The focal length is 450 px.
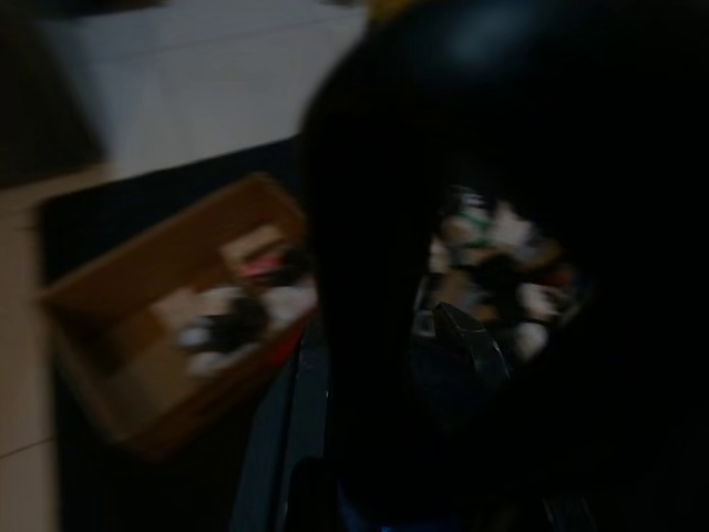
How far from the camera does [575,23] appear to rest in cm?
5.6

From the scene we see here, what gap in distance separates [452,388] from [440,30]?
5.5 centimetres

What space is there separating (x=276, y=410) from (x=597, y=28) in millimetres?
71

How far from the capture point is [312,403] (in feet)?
0.23

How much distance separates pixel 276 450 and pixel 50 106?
1.08 m

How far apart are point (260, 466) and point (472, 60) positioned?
62 millimetres

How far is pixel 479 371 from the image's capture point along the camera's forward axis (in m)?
0.08

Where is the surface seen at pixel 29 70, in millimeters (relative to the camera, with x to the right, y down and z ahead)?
(-630, -376, 822)

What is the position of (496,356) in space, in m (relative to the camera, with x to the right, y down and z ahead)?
(0.029, 0.019, 0.090)

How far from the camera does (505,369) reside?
3.44 inches

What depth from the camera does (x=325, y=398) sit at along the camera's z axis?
0.233 ft

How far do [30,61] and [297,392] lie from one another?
1046 millimetres

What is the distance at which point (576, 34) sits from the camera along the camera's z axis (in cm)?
5.5

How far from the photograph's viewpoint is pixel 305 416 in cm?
6.8

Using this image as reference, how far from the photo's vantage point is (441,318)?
0.10m

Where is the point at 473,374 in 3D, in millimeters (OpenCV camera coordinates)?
(21, 20, 80)

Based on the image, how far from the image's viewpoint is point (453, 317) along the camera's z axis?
0.10 m

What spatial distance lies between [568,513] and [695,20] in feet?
0.22
